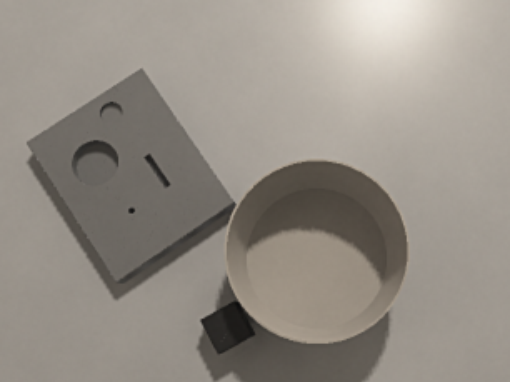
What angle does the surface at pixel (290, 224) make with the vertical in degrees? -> 90
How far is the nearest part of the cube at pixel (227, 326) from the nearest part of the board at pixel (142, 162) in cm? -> 5.0
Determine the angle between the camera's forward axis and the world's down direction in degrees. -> 13
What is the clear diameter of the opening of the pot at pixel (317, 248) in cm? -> 10.4
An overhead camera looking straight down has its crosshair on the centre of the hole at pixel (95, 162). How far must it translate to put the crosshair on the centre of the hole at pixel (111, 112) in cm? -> 3.5
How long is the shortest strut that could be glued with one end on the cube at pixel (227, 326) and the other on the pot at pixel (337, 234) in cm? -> 0.7
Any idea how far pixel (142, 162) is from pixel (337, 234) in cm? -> 13.5
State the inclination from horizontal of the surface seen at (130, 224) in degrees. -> 0
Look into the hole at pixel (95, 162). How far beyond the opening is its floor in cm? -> 0.9
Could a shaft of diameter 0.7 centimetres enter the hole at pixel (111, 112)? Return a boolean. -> True
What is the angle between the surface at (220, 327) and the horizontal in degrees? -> 0
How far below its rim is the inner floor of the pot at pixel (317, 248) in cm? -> 4.9
